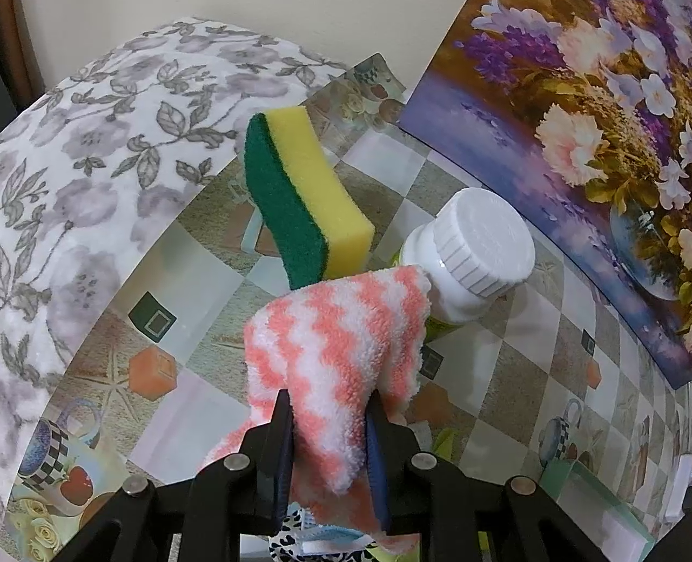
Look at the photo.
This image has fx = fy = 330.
Operator: What's the camera's distance to the spot at pixel x=214, y=231 (cm)? Roughly is fine. Digits only.
Robot: 20
Operator: what's the real distance the spot at pixel x=465, y=440 to the spot at pixel x=341, y=520
Use cm. Roughly is fine. Digits only.
Robot: 14
Operator: What's the distance to the spot at pixel x=591, y=354 from the camera position (cm)? Roughly is fine. Digits only.
Robot: 27
Operator: From where this photo was taken, how far away is the spot at pixel x=130, y=397 (cm)? Roughly is fine. Digits only.
Robot: 15
Operator: Camera distance of the spot at pixel x=465, y=440 (cm)? Roughly is fine. Digits only.
Robot: 20
